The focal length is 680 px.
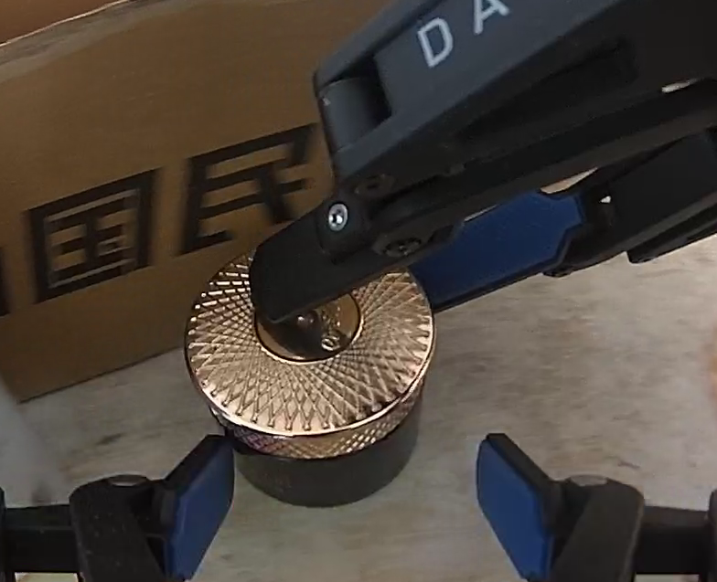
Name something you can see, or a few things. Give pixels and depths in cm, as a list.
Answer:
- cardboard box [132,105]: 13.5 cm
- gold knurled lid [312,365]: 14.2 cm

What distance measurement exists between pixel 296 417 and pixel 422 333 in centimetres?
3.3

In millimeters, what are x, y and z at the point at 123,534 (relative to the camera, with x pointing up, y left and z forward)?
(-32, 31, 83)

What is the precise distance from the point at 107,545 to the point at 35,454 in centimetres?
8.9

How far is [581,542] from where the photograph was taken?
0.268 feet

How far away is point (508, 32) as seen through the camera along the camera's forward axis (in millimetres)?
69

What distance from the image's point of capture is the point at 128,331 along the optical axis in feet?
0.613

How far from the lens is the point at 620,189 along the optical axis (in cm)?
14.7

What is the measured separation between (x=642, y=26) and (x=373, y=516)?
140 millimetres

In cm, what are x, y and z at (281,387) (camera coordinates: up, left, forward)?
(-2.0, 1.6, 13.9)

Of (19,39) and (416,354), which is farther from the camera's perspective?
(416,354)

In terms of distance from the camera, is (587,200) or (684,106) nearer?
(684,106)

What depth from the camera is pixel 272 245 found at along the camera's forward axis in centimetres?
14.3

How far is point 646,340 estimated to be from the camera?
0.204 m

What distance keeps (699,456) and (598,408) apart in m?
0.034

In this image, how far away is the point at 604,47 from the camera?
0.068m

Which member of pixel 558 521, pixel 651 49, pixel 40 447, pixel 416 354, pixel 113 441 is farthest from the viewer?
pixel 113 441

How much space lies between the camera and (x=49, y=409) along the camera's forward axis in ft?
0.624
